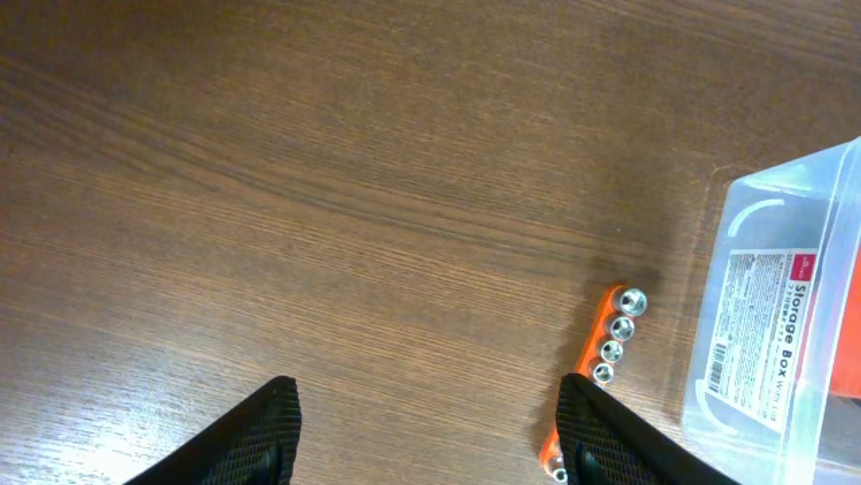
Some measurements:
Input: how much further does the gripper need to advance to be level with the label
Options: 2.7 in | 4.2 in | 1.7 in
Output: 4.2 in
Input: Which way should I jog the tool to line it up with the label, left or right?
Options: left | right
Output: right
